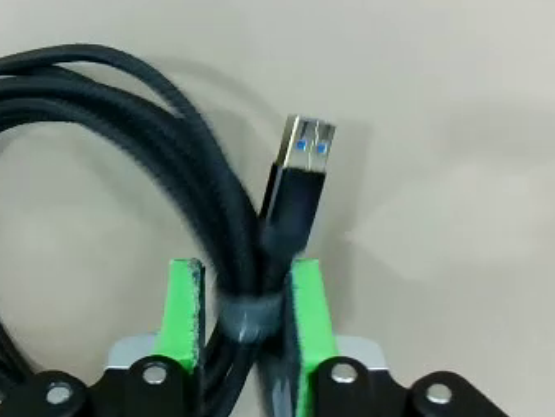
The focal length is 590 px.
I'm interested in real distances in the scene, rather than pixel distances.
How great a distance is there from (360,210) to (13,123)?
10.9 centimetres

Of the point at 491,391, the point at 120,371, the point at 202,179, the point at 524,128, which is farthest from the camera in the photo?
the point at 491,391

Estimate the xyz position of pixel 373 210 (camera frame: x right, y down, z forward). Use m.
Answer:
(0.029, 0.001, 0.176)

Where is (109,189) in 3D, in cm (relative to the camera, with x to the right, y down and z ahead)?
(-5.1, -0.6, 17.7)

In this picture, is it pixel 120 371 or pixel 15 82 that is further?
pixel 15 82

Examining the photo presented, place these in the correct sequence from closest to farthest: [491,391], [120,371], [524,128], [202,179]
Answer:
1. [120,371]
2. [202,179]
3. [524,128]
4. [491,391]

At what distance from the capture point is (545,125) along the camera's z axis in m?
0.166

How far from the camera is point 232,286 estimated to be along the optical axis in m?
0.147

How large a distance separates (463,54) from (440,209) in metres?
0.046

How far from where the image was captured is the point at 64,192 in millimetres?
178

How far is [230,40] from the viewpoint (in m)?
0.163

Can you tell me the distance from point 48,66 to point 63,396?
9.5 centimetres

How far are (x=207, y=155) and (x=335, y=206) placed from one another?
0.050 meters

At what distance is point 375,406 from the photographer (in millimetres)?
99

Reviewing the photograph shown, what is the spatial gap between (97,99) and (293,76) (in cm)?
5.5

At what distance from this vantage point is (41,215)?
18.0cm

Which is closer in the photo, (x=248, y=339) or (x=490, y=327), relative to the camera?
(x=248, y=339)

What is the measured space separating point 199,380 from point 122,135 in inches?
2.58

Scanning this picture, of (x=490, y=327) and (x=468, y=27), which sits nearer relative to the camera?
(x=468, y=27)

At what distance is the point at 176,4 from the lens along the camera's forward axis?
0.160 metres

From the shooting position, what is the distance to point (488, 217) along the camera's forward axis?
175 mm

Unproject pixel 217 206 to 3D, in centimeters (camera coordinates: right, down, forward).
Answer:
(-1.5, -0.1, 14.5)

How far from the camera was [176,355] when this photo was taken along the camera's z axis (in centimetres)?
11.3
